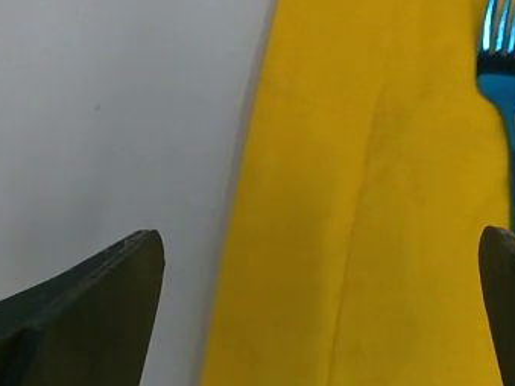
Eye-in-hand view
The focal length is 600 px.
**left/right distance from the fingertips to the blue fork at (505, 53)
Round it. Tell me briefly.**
Roughly 7 cm to the right.

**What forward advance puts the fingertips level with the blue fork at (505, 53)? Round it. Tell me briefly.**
11 cm.

